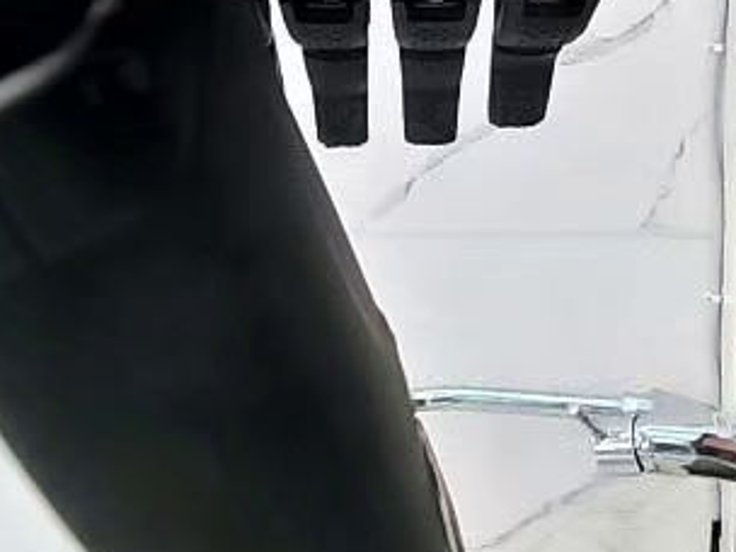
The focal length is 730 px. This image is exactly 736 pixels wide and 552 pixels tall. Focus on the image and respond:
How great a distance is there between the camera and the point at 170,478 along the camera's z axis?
0.214 feet

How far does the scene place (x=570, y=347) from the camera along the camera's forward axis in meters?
0.657

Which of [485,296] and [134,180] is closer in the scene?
[134,180]

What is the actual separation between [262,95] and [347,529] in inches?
1.66

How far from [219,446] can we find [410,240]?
0.606 m

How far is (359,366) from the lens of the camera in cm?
7.1

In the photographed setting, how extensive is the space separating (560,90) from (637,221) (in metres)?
0.128

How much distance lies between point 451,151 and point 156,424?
58.9 centimetres

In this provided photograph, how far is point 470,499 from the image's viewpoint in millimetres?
726

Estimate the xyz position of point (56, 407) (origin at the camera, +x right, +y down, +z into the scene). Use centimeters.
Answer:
(-2.5, 1.0, 6.0)

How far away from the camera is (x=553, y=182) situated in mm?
618

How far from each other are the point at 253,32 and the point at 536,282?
0.610m

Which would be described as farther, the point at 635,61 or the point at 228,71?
the point at 635,61

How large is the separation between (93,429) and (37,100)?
2.7 cm

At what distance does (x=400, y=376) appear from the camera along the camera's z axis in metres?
0.081

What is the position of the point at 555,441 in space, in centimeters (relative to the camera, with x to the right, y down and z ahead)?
(17.2, 15.0, 68.7)

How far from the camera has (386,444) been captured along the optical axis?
75mm

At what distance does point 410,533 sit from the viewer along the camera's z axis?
0.261ft

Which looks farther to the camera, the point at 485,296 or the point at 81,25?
the point at 485,296

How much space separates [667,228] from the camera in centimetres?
60.6

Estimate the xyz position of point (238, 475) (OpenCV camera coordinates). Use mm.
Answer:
(-11, 17, 67)
